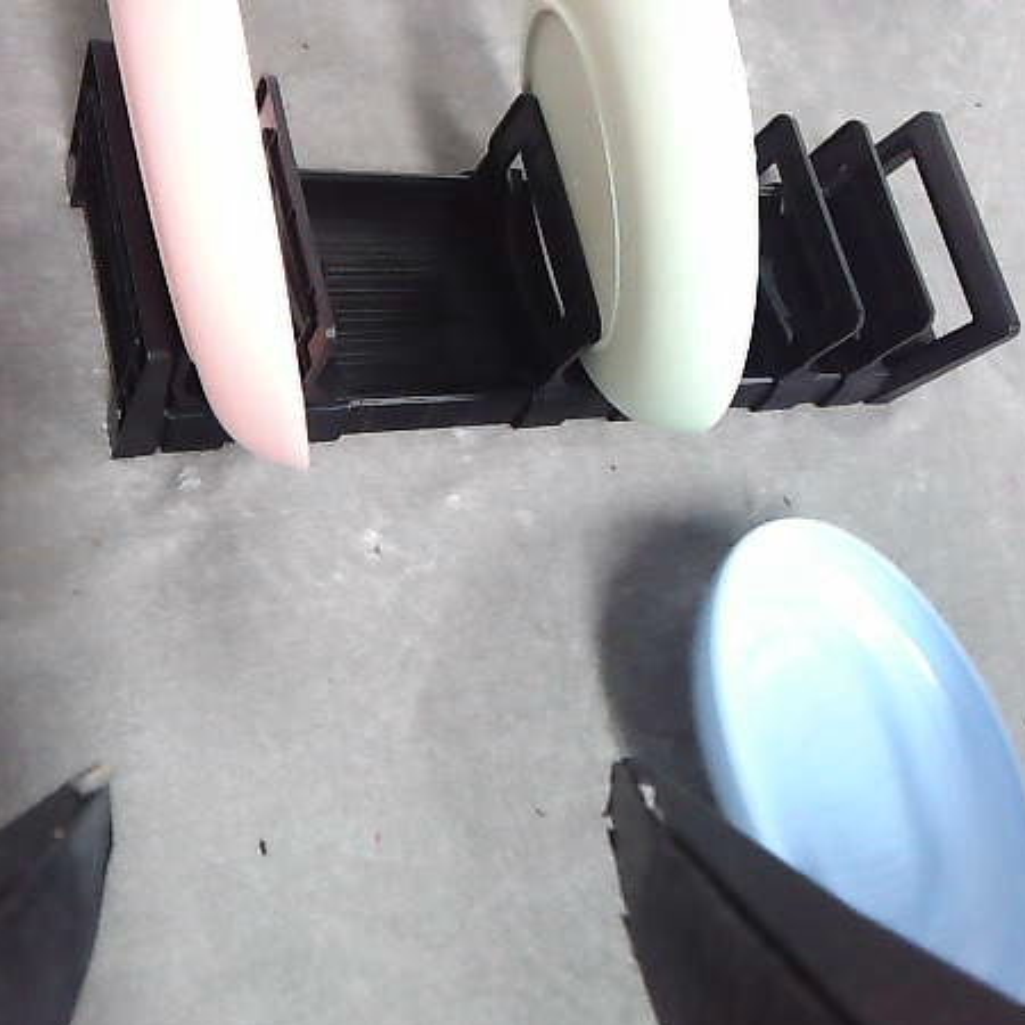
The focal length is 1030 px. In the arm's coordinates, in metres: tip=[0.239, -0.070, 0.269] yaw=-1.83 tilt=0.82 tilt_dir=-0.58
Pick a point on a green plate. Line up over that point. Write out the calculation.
Green plate: pixel (654, 206)
Spot straight below the gripper: (128, 927)
Gap right in the picture: about 0.119 m
Gap up in the picture: about 0.194 m
Picture right, in the arm's axes = (cos(yaw), sin(yaw)) = (cos(-1.83), sin(-1.83)) = (-0.256, -0.967)
Picture up, in the arm's axes = (-sin(yaw), cos(yaw)) = (0.967, -0.256)
Move = gap right * picture right + gap up * picture up = 0.119 * (-0.256, -0.967) + 0.194 * (0.967, -0.256) = (0.157, -0.165) m
Target = tip + move = (0.239, -0.070) + (0.157, -0.165) = (0.396, -0.235) m
Length of the move = sqrt(0.157^2 + (-0.165)^2) = 0.228 m
Lined up before moving (within 0.02 m)? 0.228 >= 0.02, so no
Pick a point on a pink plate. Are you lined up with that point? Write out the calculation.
Pink plate: pixel (212, 206)
Spot straight below the gripper: (128, 927)
Gap right in the picture: about -0.013 m, ignoring height (the point only appears right of the landing spot because of the viewpoint)
Gap up in the picture: about 0.150 m
Picture right, in the arm's axes = (cos(yaw), sin(yaw)) = (cos(-1.83), sin(-1.83)) = (-0.256, -0.967)
Picture up, in the arm's axes = (-sin(yaw), cos(yaw)) = (0.967, -0.256)
Move = gap right * picture right + gap up * picture up = -0.013 * (-0.256, -0.967) + 0.150 * (0.967, -0.256) = (0.148, -0.026) m
Target = tip + move = (0.239, -0.070) + (0.148, -0.026) = (0.387, -0.096) m
Length of the move = sqrt(0.148^2 + (-0.026)^2) = 0.150 m
Lined up (within 0.02 m)? 0.150 >= 0.02, so no
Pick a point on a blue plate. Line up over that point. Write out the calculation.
Blue plate: pixel (859, 755)
Spot straight below the gripper: (128, 927)
Gap right in the picture: about 0.314 m
Gap up in the picture: about 0.076 m
Picture right, in the arm's axes = (cos(yaw), sin(yaw)) = (cos(-1.83), sin(-1.83)) = (-0.256, -0.967)
Picture up, in the arm's axes = (-sin(yaw), cos(yaw)) = (0.967, -0.256)
Move = gap right * picture right + gap up * picture up = 0.314 * (-0.256, -0.967) + 0.076 * (0.967, -0.256) = (-0.007, -0.323) m
Target = tip + move = (0.239, -0.070) + (-0.007, -0.323) = (0.232, -0.393) m
Length of the move = sqrt((-0.007)^2 + (-0.323)^2) = 0.323 m
Lined up before moving (within 0.02 m)? 0.323 >= 0.02, so no
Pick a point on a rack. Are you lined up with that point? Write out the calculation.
Rack: pixel (415, 299)
Spot straight below the gripper: (128, 927)
Gap right in the picture: about 0.098 m
Gap up in the picture: about 0.255 m
Picture right, in the arm's axes = (cos(yaw), sin(yaw)) = (cos(-1.83), sin(-1.83)) = (-0.256, -0.967)
Picture up, in the arm's axes = (-sin(yaw), cos(yaw)) = (0.967, -0.256)
Move = gap right * picture right + gap up * picture up = 0.098 * (-0.256, -0.967) + 0.255 * (0.967, -0.256) = (0.221, -0.160) m
Target = tip + move = (0.239, -0.070) + (0.221, -0.160) = (0.460, -0.230) m
Length of the move = sqrt(0.221^2 + (-0.160)^2) = 0.273 m
Lined up (within 0.02 m)? 0.273 >= 0.02, so no
